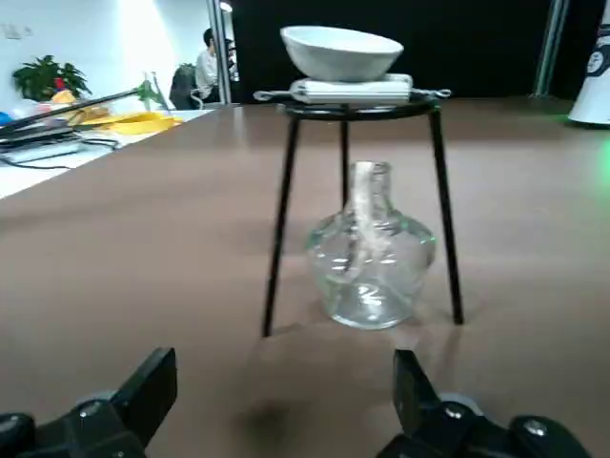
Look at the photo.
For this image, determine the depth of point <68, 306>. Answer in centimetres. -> 25.3 centimetres
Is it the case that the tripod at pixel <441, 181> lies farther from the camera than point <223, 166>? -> no
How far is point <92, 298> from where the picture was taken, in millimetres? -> 261 millimetres
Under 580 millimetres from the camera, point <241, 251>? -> yes
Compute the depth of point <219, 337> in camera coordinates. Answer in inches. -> 8.6 inches
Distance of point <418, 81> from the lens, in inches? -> 49.1 inches
